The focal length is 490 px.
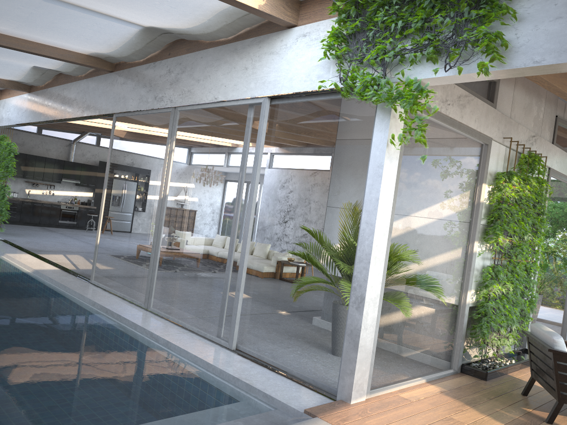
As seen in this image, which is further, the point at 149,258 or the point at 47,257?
the point at 47,257

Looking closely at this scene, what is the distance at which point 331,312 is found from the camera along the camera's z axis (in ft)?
14.6

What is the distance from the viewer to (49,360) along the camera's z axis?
14.3ft

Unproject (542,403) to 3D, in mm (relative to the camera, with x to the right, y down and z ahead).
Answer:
(2543, 1874, 4824)

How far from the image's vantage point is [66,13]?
232 inches

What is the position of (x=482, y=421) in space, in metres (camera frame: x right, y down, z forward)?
(1.66, 1.75, 4.09)

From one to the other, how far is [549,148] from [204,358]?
5348 millimetres

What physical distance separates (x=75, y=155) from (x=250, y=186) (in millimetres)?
13970

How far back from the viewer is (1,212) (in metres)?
12.2

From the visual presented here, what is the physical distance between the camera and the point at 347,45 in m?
4.21

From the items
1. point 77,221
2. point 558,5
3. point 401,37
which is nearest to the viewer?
point 558,5

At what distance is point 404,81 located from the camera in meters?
4.03

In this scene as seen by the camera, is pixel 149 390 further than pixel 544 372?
No

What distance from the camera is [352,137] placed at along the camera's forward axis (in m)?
4.47

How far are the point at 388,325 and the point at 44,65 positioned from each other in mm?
7388

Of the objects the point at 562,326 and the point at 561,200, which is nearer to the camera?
the point at 561,200

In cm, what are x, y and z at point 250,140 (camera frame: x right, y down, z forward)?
(-37, -78, 537)

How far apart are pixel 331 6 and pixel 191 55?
2606mm

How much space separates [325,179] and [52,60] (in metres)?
6.04

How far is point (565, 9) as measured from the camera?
126 inches

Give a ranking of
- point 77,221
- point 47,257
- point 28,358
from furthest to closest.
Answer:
1. point 77,221
2. point 47,257
3. point 28,358

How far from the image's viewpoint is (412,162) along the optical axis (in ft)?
14.7

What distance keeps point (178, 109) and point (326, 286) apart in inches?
132
